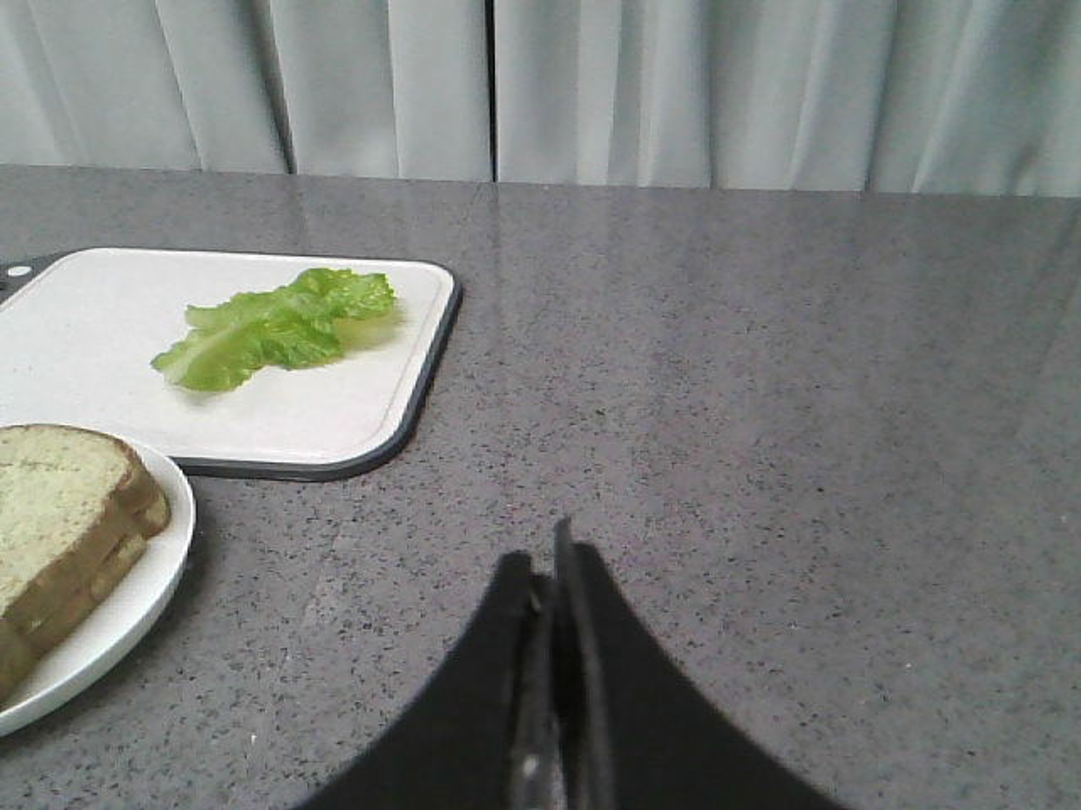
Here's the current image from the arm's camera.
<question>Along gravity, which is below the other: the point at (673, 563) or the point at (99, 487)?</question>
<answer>point at (673, 563)</answer>
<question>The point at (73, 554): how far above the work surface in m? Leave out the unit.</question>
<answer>0.036</answer>
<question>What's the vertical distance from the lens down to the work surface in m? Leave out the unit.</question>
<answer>0.286</answer>
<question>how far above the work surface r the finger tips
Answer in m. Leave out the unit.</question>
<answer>0.194</answer>
